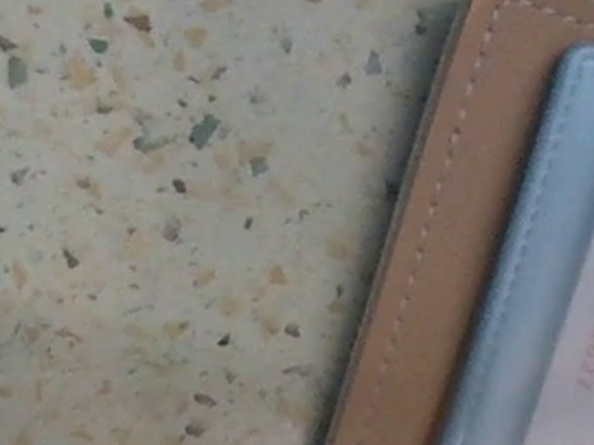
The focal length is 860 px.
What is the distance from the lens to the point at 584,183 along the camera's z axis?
0.328ft

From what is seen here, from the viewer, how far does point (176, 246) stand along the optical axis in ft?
0.337

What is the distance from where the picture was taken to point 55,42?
0.096 meters

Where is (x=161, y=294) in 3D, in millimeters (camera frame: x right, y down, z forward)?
(-16, 9, 104)

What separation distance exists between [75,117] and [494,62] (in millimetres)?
48

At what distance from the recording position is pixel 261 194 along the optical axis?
0.338 ft

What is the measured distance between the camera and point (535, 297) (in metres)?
0.103

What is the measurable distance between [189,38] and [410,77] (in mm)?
26

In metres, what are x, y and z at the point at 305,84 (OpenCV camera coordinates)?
(0.001, -0.016, 0.101)

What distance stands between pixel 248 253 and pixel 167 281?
0.010 metres

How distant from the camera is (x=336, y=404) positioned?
0.367 ft

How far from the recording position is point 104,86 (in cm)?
9.7

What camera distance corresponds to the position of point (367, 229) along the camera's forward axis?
10.6 centimetres

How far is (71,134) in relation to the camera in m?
0.098

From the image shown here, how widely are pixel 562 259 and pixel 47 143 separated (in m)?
0.061

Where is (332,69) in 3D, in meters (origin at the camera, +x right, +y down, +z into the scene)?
(0.004, -0.018, 0.101)

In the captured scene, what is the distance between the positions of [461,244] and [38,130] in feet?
0.165
